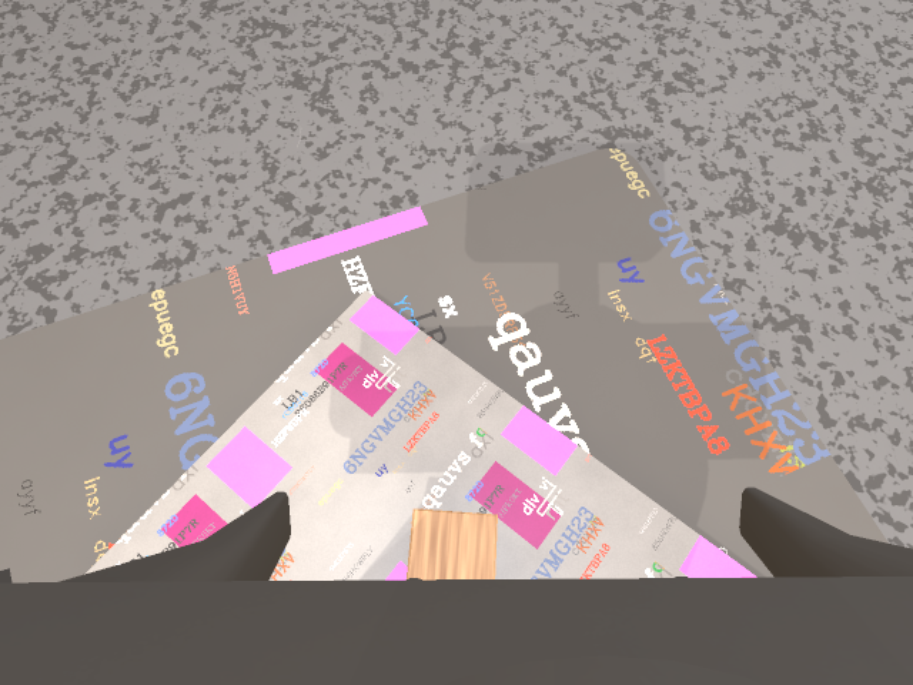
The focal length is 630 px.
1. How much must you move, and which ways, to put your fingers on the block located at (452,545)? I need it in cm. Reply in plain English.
To get to the block located at (452,545): 1.5 cm left, 5.1 cm down and 7.5 cm forward.
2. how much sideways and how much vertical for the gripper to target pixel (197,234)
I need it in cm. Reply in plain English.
14.8 cm left and 5.1 cm up to line up with pixel (197,234).
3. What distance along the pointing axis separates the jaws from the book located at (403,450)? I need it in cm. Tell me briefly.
12.5 cm.
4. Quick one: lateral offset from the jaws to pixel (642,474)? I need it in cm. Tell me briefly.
Maybe 6.7 cm right.
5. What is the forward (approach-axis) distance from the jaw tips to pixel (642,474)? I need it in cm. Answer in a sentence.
Pixel (642,474) is 13.0 cm ahead.
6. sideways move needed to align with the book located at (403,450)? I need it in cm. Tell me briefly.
Should be 3.7 cm left.
